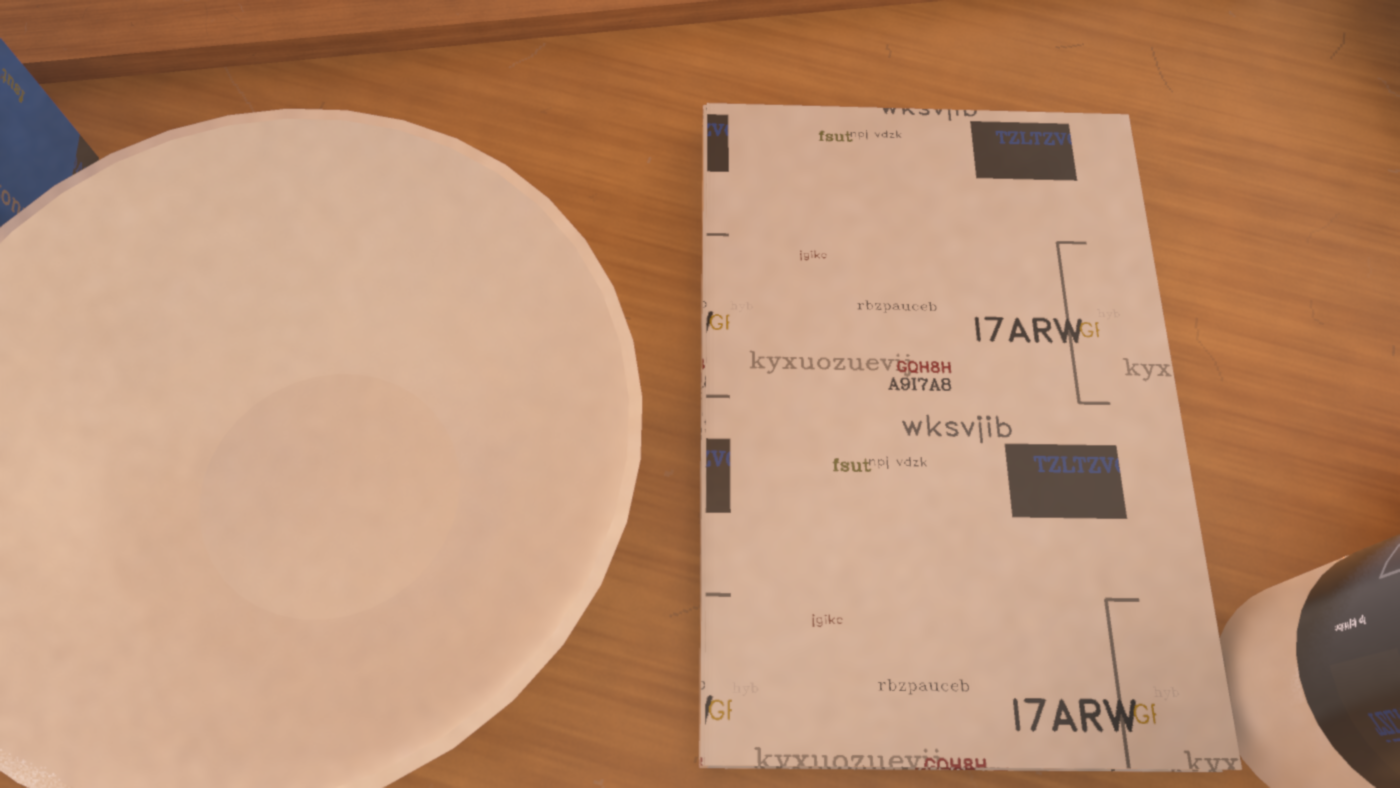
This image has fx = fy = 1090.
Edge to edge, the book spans 13.2 centimeters.
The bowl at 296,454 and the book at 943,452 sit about 17.4 centimeters from each other.
